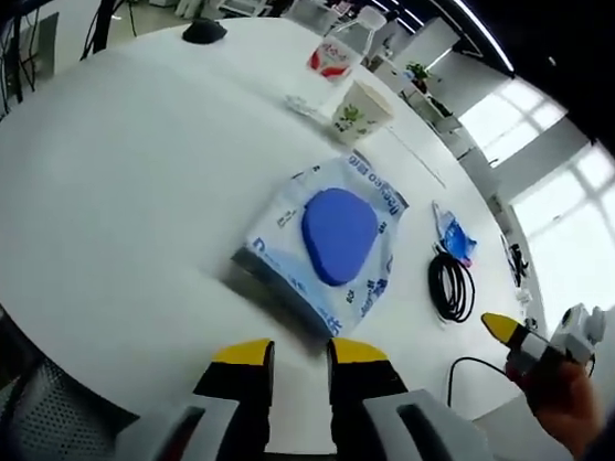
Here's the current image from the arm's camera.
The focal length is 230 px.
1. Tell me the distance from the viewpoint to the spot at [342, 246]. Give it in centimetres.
The spot at [342, 246] sits about 20 cm away.
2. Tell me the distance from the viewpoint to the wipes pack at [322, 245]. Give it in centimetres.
The wipes pack at [322, 245] sits about 19 cm away.
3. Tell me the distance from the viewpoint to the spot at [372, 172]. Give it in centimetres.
The spot at [372, 172] sits about 27 cm away.
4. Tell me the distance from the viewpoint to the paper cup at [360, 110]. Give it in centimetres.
The paper cup at [360, 110] sits about 26 cm away.
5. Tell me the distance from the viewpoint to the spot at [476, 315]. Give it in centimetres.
The spot at [476, 315] sits about 35 cm away.
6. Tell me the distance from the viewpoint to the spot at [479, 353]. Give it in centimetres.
The spot at [479, 353] sits about 31 cm away.
